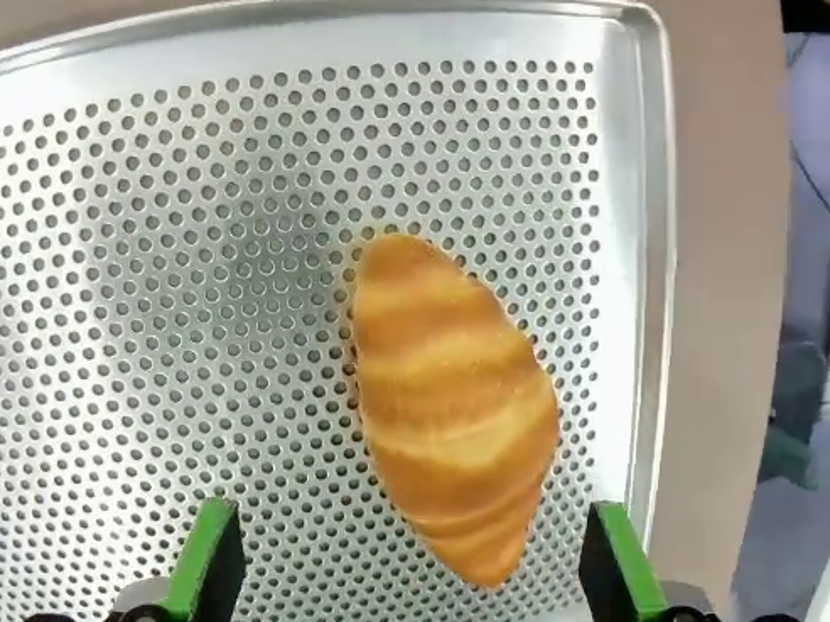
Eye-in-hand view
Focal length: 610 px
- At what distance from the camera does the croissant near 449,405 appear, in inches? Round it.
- 7 inches or so.
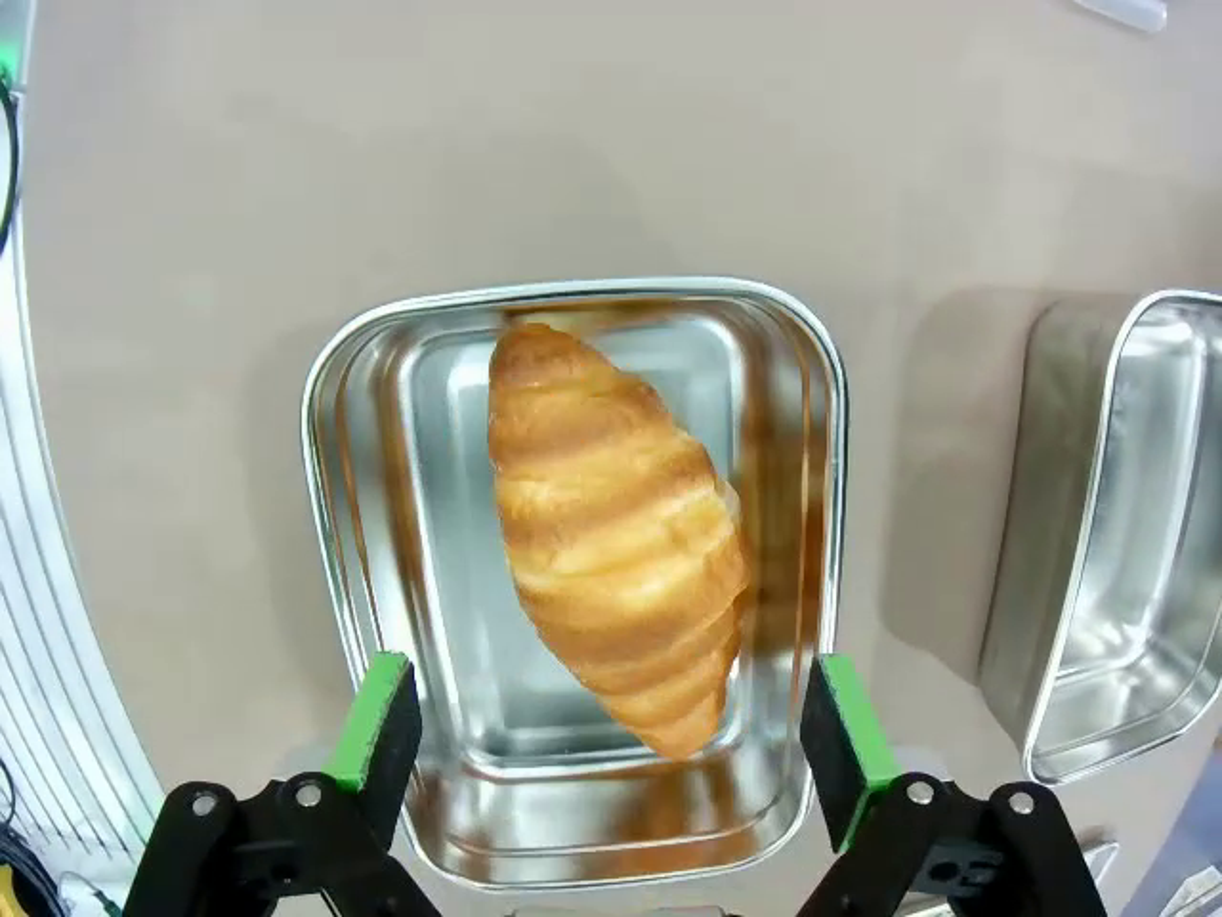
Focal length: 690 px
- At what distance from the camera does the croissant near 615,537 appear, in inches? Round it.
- 7 inches or so.
